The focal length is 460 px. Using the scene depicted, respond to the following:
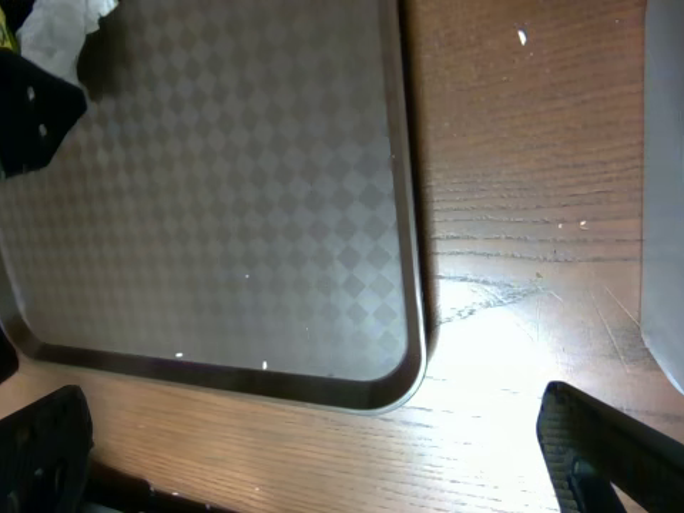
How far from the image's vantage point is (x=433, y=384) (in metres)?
0.283

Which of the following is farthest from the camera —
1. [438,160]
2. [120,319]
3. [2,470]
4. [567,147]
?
[120,319]

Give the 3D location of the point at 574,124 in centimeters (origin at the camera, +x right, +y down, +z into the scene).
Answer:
(10.6, -6.0, 21.9)

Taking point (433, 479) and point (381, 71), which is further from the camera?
point (433, 479)

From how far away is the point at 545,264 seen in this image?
0.241 m

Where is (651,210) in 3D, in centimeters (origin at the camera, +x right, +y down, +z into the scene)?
(13.5, -2.0, 21.3)

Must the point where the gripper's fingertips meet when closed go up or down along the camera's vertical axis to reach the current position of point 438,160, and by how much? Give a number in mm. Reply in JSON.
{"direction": "up", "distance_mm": 85}

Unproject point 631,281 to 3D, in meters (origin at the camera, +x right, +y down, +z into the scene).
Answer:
(0.136, 0.012, 0.229)

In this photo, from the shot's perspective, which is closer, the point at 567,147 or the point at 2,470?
the point at 2,470

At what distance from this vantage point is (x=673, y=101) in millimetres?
185

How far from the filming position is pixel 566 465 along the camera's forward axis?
0.090 meters

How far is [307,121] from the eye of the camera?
0.264 metres

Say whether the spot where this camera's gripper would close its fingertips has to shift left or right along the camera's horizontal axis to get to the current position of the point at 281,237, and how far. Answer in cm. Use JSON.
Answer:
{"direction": "left", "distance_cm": 3.1}

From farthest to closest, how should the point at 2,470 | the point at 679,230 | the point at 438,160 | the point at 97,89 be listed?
1. the point at 97,89
2. the point at 438,160
3. the point at 679,230
4. the point at 2,470

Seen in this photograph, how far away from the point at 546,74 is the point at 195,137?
0.204 meters

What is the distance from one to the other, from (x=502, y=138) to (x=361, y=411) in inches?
7.01

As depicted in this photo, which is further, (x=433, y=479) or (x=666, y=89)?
(x=433, y=479)

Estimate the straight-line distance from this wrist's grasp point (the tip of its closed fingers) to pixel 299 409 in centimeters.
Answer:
24.6

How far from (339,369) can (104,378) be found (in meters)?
0.241

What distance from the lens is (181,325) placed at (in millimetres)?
346

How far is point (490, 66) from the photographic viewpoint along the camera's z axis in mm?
225

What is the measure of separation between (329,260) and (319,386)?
0.089 metres

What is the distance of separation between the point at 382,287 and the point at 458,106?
107mm

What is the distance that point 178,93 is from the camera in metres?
0.290

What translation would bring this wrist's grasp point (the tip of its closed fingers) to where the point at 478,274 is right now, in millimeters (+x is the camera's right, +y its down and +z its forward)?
(81, -25, 161)

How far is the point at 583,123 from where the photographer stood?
0.716 feet

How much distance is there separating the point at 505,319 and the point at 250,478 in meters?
0.244
